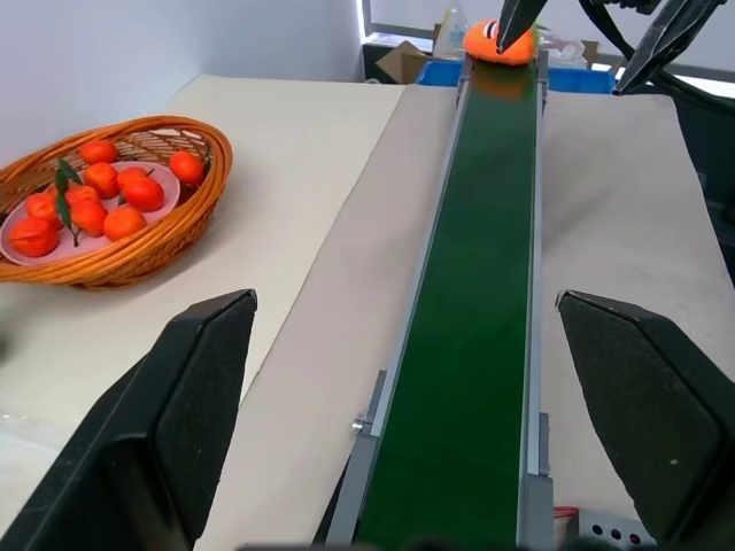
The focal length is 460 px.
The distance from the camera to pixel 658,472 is 7.0 cm.
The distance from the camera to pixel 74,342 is 41.1 cm.
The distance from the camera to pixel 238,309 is 9.0 cm.
